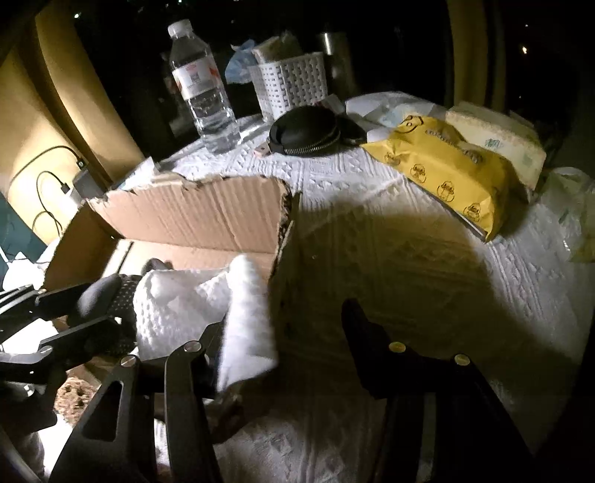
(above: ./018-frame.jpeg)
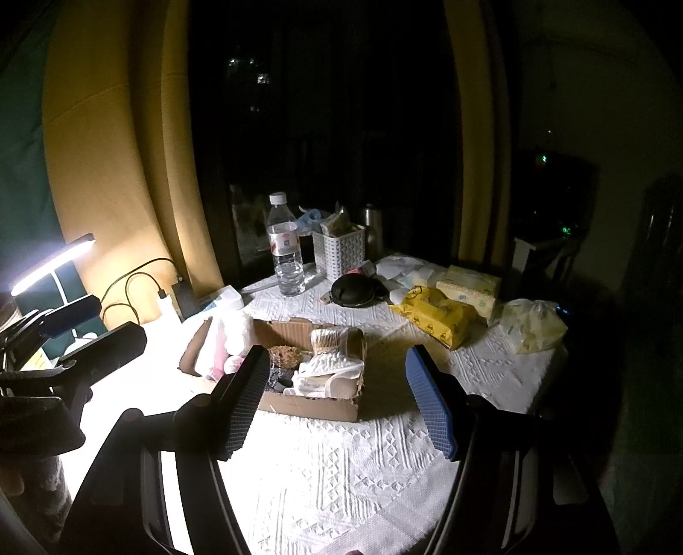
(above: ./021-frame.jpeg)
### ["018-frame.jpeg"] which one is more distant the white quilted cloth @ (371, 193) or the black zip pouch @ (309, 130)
black zip pouch

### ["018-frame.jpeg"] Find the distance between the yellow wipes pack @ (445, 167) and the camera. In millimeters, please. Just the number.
144

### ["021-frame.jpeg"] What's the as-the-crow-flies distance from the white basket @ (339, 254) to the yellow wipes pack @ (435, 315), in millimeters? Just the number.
259

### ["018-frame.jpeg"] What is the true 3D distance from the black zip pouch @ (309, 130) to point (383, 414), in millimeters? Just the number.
263

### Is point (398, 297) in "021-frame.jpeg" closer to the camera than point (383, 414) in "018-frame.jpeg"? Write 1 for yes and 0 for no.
0

